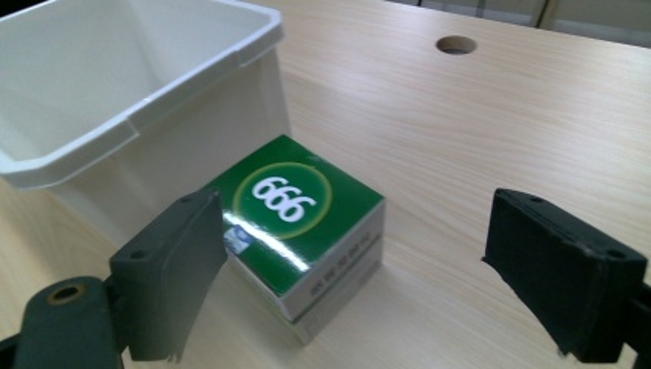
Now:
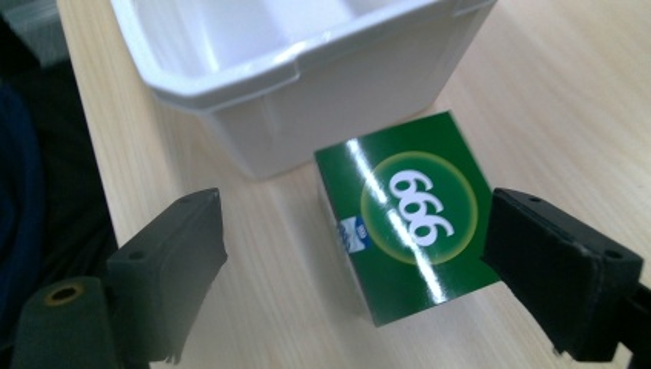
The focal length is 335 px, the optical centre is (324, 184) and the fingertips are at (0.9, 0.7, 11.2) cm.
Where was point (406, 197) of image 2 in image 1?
[269, 196]
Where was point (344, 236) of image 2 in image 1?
[228, 244]
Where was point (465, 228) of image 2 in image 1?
[323, 195]
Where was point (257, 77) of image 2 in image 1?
[99, 138]
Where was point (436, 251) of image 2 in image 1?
[308, 220]
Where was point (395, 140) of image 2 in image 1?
[249, 164]
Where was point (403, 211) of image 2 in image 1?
[269, 205]
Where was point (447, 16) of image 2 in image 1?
[237, 68]
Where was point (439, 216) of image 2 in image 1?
[301, 196]
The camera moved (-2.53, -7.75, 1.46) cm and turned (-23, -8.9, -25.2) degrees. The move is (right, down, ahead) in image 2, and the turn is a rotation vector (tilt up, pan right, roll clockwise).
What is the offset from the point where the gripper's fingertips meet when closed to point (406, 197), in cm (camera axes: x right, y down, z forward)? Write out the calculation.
Same point in image 1: (269, 196)
Lens distortion: small
With the camera's turn undone = (269, 196) rotated by (23, 8.9, 25.2) degrees = (349, 45)
Parallax in y = 45 - 197 = -152 px
Pixels from centre = 45 - 184 = -139 px
Depth = (focal length * move down - pixels from centre * move ahead) / parallax = (335 * (-7.75) - (-139) * 1.46) / (-152) = (-2596.25 - (-202.94)) / (-152) = -2393.31 / (-152) = 15.7 cm
Right of the camera = (x - centre x) * depth / focal length = (406 - 324) * 15.7 / 335 = 3.8 cm
Down from the camera = (y - centre y) * depth / focal length = (197 - 184) * 15.7 / 335 = 0.6 cm
Offset = (right, down, depth) - fingertips = (3.8, 0.6, 15.7) - (0.9, 0.7, 11.2) = (2.9, -0.1, 4.5) cm
Would closing now pinch that exact spot? no
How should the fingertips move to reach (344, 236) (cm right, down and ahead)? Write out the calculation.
Same point in image 1: (228, 244)
Lens distortion: small
With the camera's turn undone = (228, 244) rotated by (23, 8.9, 25.2) degrees = (293, 76)
Parallax in y = 76 - 236 = -160 px
Pixels from centre = 76 - 184 = -108 px
Depth = (focal length * move down - pixels from centre * move ahead) / parallax = (335 * (-7.75) - (-108) * 1.46) / (-160) = (-2596.25 - (-157.68)) / (-160) = -2438.57 / (-160) = 15.2 cm
Right of the camera = (x - centre x) * depth / focal length = (344 - 324) * 15.2 / 335 = 0.9 cm
Down from the camera = (y - centre y) * depth / focal length = (236 - 184) * 15.2 / 335 = 2.4 cm
Offset = (right, down, depth) - fingertips = (0.9, 2.4, 15.2) - (0.9, 0.7, 11.2) = (0.0, 1.7, 4.0) cm
Would closing now pinch that exact spot? no
